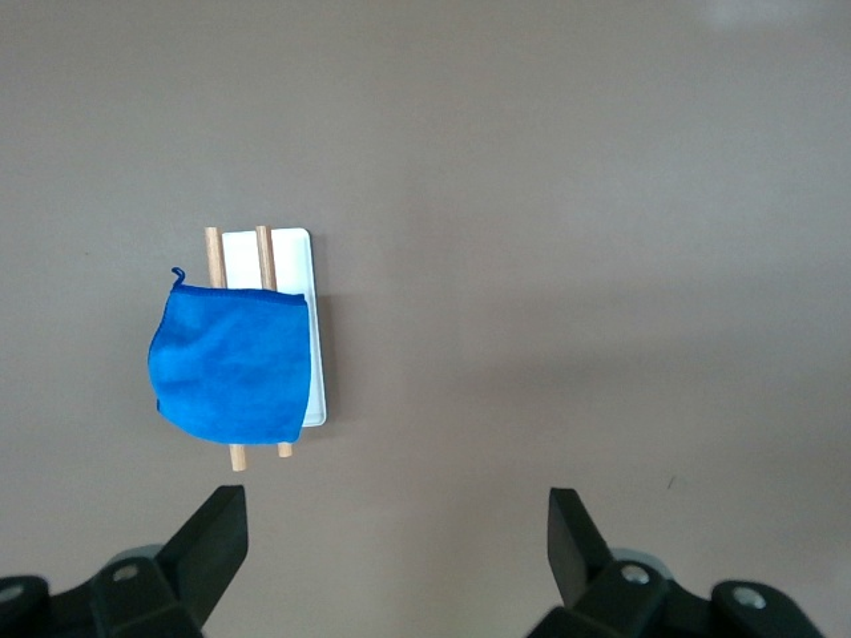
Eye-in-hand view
- the cloth located at (x=229, y=355) L/R of the jaws: Left.
- gripper approach offset of the cloth located at (x=229, y=355): 31.7cm.
